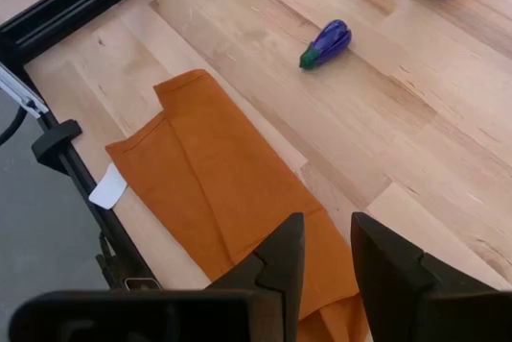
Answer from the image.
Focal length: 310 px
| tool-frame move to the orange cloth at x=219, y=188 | 10.2 cm left, 7.9 cm down, 21.0 cm forward |
